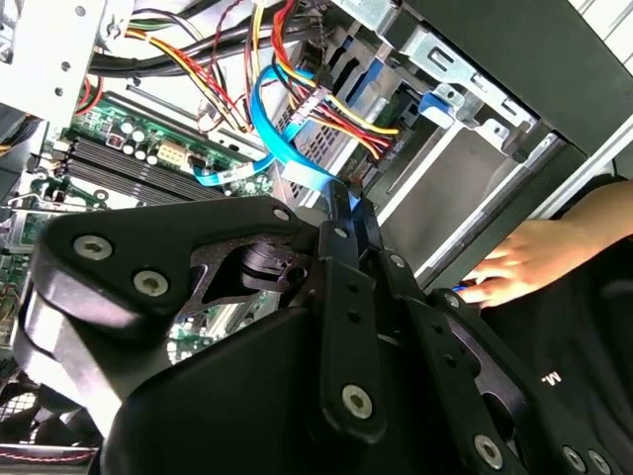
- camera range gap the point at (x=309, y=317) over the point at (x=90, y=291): 2.5 cm
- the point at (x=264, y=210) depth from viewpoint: 11.1 cm
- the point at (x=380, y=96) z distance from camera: 19.0 cm
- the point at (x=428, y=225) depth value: 27.5 cm
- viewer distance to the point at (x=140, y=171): 31.8 cm
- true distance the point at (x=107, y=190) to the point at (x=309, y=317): 30.3 cm
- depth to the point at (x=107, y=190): 33.0 cm
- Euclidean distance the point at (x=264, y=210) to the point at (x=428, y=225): 18.9 cm
